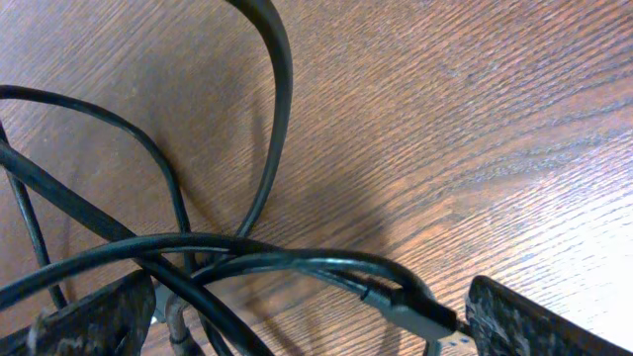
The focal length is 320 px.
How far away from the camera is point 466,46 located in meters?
0.136

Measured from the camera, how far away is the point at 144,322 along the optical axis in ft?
0.294

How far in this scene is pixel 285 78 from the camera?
0.161 meters

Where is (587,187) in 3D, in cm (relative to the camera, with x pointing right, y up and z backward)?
(10.5, -0.4, -12.2)

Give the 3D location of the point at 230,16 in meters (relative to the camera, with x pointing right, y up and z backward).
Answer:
(-0.045, 0.087, -0.173)

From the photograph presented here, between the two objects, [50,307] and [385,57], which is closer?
[385,57]

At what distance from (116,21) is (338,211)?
0.601ft

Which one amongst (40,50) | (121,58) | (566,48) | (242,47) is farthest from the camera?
(40,50)

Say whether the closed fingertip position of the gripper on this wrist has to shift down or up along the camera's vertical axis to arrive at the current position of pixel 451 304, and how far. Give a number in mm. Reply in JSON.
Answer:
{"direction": "down", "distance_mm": 20}

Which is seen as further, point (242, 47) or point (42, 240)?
point (42, 240)

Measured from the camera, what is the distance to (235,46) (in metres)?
0.172

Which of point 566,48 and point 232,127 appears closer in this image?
point 566,48

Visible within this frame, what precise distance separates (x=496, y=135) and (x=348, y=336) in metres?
0.111

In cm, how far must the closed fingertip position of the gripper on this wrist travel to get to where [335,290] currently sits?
6.2

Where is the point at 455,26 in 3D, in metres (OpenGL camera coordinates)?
(0.061, 0.065, -0.138)

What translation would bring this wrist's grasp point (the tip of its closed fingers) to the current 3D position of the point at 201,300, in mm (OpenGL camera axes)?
(-33, -2, 0)

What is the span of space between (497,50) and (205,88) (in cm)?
14.4

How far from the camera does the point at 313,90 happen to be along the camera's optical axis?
0.518ft

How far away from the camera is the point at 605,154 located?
12.1 centimetres

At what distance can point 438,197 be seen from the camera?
5.47 inches

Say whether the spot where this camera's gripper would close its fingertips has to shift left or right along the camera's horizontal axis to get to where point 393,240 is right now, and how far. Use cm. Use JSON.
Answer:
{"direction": "right", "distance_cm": 3.6}

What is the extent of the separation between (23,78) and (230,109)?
174 mm

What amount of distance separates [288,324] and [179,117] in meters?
0.128

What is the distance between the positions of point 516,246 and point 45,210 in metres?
0.280

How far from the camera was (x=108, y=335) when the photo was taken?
7.4cm

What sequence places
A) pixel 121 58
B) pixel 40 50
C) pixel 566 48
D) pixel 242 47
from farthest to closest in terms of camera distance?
pixel 40 50, pixel 121 58, pixel 242 47, pixel 566 48

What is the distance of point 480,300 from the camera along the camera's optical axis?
0.293 ft
